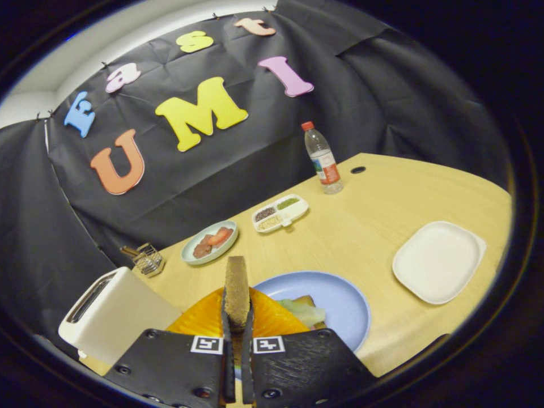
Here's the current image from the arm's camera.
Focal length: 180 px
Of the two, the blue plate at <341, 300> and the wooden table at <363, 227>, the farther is the wooden table.
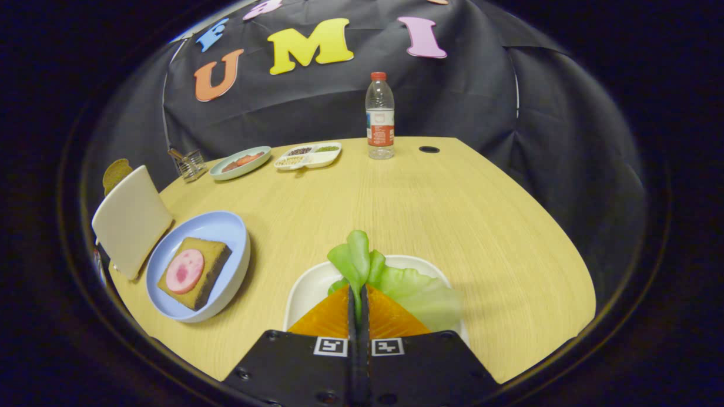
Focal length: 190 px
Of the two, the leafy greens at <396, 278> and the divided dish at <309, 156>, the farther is the divided dish.
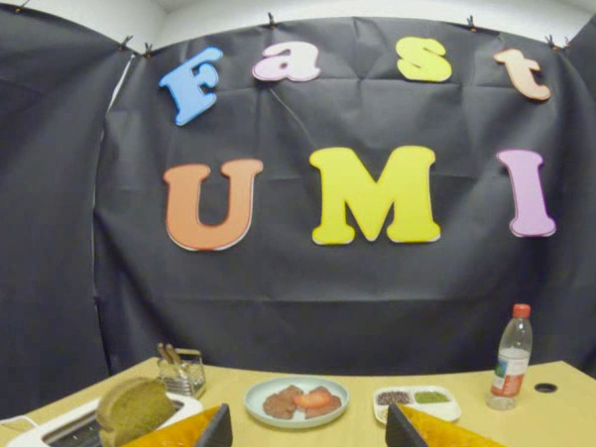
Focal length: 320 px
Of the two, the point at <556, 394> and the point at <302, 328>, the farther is the point at <302, 328>.
